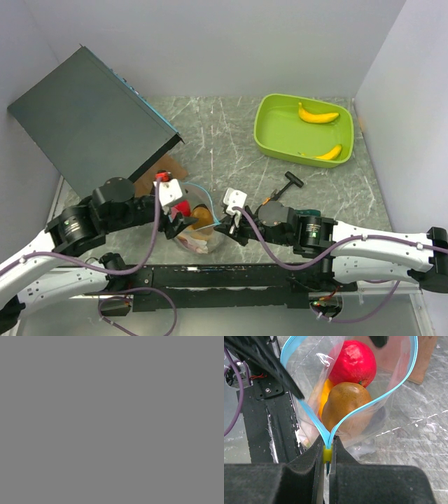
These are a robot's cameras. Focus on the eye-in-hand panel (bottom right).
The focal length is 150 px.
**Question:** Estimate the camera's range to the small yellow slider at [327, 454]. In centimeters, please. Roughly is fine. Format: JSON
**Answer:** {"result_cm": 10}

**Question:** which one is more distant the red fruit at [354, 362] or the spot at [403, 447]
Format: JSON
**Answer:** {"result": "spot at [403, 447]"}

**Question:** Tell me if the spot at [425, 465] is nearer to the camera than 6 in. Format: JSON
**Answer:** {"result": false}

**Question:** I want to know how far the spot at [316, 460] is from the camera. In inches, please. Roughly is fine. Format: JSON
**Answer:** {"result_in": 3}

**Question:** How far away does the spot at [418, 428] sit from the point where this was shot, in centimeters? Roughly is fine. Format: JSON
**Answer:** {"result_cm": 35}

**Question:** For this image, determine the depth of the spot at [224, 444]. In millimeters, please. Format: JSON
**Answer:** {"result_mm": 340}

